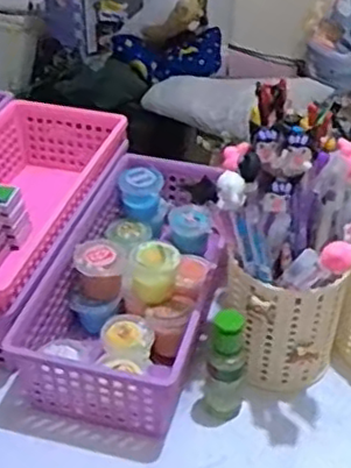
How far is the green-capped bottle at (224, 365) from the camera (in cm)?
47.1
